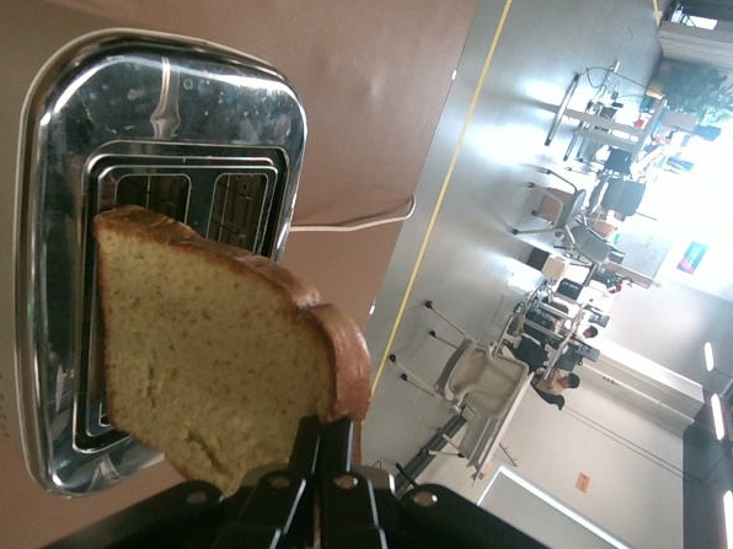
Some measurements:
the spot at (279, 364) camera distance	16.5 cm
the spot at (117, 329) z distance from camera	21.5 cm
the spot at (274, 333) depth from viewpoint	16.5 cm
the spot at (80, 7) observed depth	31.6 cm
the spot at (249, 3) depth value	41.9 cm
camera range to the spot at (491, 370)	316.7 cm
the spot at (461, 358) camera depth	329.2 cm
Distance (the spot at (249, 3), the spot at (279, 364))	38.1 cm
